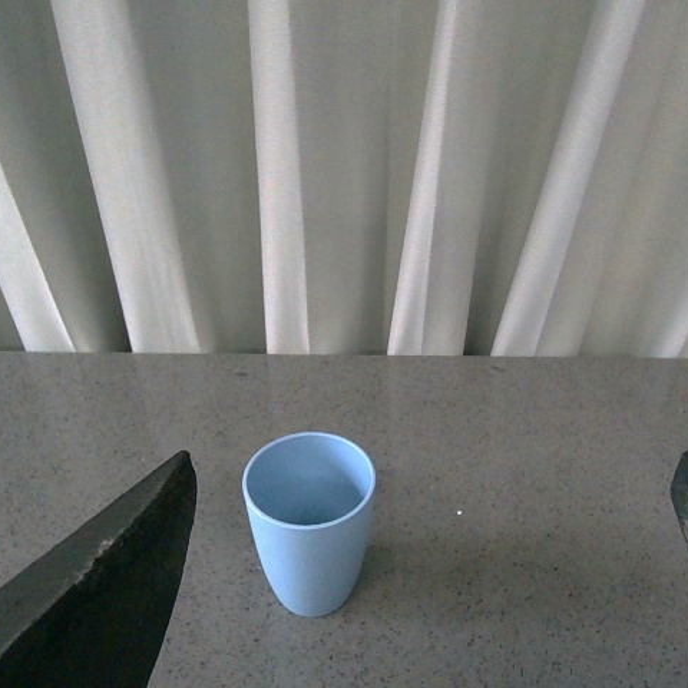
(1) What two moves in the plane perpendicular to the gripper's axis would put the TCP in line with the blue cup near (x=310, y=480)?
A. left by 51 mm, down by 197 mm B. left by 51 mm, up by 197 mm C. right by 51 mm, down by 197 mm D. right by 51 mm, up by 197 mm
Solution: A.
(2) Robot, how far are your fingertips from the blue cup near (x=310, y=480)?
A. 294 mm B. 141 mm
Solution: A.
